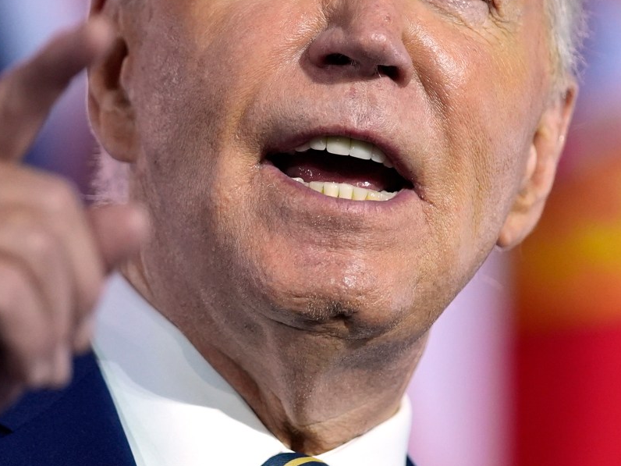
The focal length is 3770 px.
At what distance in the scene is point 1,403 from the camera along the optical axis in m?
2.05

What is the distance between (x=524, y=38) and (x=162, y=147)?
0.47 m

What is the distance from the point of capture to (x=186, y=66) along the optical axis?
354 cm

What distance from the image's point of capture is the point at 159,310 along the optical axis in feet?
12.0

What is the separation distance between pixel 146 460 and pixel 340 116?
13.9 inches

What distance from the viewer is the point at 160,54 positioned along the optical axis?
364cm

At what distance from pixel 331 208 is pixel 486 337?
12.9 ft

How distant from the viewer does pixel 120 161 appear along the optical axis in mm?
3948

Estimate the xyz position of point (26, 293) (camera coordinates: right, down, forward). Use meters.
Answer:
(-0.14, 0.03, 1.90)

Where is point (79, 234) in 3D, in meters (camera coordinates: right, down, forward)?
(-0.12, 0.00, 1.93)

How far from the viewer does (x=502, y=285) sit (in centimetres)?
726

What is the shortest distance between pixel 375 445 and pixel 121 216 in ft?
5.71

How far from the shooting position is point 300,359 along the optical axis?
352 cm

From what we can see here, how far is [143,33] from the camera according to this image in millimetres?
3754

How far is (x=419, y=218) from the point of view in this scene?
342 centimetres

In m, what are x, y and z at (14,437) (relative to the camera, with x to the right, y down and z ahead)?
(-0.25, 0.17, 3.19)

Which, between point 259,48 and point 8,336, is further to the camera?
point 259,48

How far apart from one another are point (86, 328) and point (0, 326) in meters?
0.09

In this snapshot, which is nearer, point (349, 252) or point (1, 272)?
point (1, 272)

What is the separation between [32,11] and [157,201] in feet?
10.1
